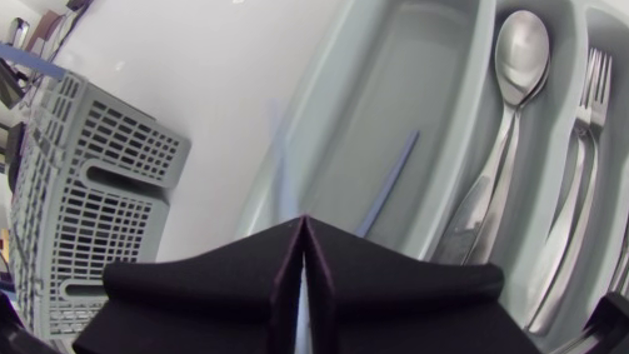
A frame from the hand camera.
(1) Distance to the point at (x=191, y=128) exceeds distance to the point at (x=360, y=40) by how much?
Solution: I'd say 8 centimetres.
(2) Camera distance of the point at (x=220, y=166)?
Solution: Maybe 23 centimetres.
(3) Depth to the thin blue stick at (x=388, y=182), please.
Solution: Roughly 17 centimetres.
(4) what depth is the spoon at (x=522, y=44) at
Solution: Its depth is about 13 centimetres.
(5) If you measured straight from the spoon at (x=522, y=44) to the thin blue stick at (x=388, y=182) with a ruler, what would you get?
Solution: They're about 13 centimetres apart.
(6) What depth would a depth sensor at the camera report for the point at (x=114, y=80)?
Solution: It's about 34 centimetres away.
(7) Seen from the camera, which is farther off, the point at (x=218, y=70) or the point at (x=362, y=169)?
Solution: The point at (x=218, y=70) is the more distant one.
